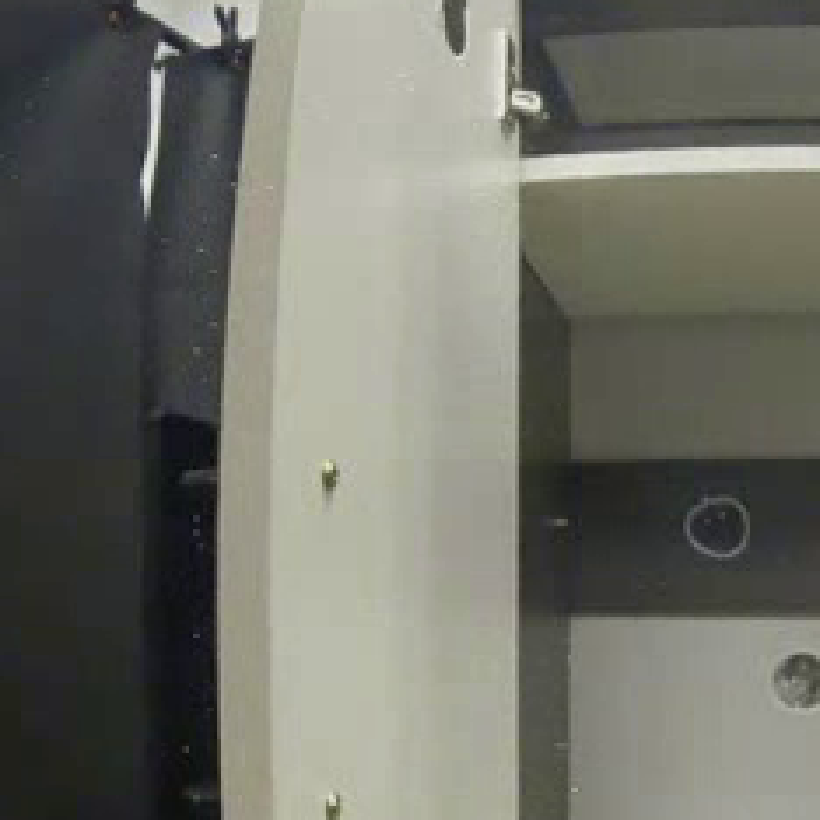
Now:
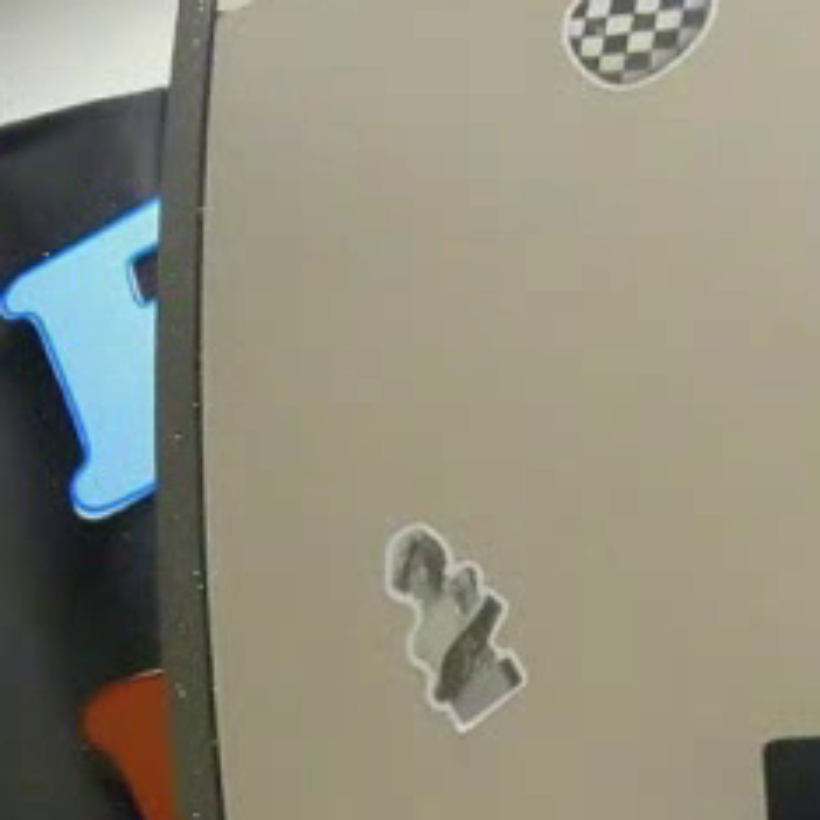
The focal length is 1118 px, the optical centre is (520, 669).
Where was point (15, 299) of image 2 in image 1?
hidden
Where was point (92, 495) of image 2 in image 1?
hidden
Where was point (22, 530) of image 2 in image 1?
hidden
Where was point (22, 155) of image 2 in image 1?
hidden
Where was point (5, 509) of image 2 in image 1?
hidden
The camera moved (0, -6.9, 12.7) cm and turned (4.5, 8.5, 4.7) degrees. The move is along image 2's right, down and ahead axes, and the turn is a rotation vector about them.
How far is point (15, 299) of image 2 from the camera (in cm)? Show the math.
Same point in image 1: hidden, so can't triangulate
Depth by eye ~ 91.7 cm
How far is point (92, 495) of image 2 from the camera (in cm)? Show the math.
Same point in image 1: hidden, so can't triangulate
Depth by eye ~ 92.0 cm
